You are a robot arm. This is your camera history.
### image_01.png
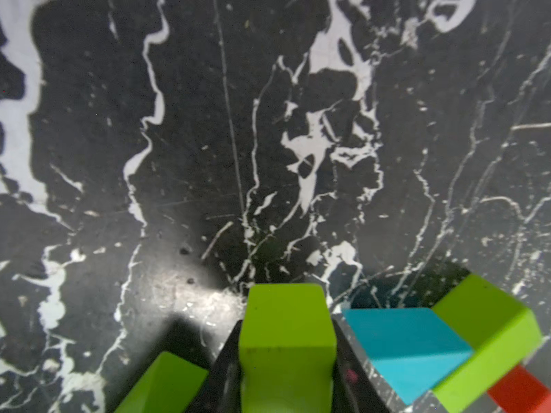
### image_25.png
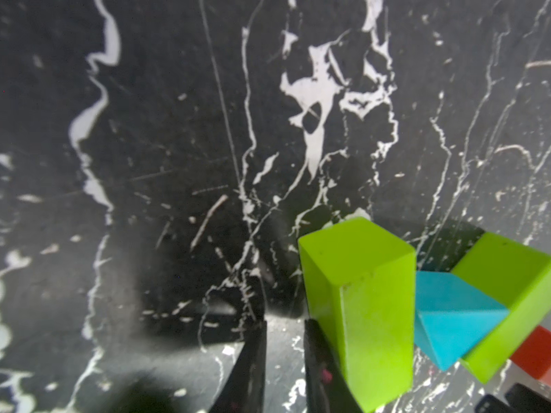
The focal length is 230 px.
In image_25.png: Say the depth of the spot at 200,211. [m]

About 0.074 m.

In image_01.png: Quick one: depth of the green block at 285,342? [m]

About 0.067 m.

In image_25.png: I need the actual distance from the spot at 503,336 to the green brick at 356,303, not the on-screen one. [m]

About 0.084 m.

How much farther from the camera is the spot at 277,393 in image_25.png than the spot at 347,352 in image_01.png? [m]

0.033 m.

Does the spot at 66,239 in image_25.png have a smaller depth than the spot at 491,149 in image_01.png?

Yes.

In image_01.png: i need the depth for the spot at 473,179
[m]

About 0.106 m.

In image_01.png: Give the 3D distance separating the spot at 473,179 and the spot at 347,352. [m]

About 0.097 m.

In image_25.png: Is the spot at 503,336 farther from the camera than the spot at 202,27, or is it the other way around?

The spot at 503,336.

